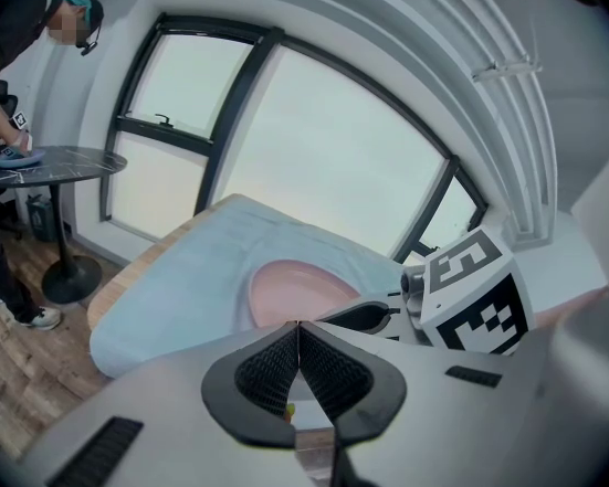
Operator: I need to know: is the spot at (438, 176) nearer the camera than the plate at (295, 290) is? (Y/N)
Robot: N
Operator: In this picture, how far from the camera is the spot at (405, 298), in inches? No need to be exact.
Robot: 6 inches.
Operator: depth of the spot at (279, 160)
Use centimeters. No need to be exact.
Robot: I'd say 101 centimeters.
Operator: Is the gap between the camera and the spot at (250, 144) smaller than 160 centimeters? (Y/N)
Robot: Y
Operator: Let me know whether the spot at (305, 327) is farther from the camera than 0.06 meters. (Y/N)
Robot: Y
